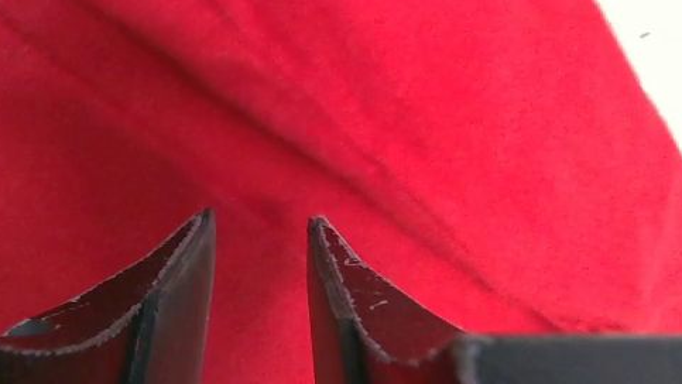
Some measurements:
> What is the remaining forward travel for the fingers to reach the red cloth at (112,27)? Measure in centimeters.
about 3.1 cm
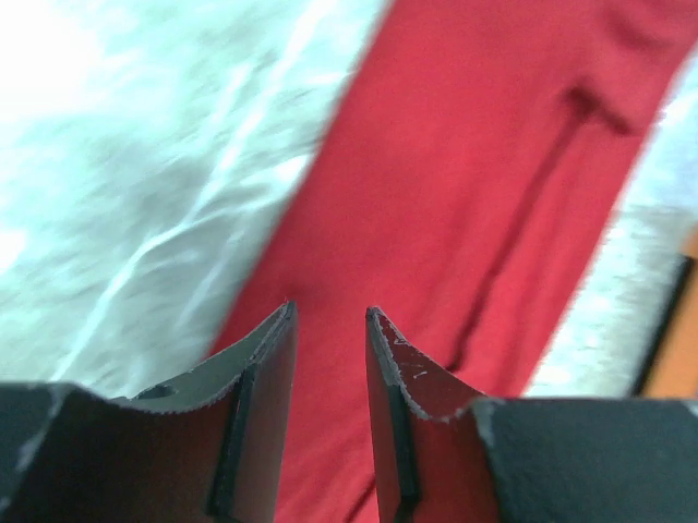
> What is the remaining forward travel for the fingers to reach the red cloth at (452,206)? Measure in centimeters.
about 10.3 cm
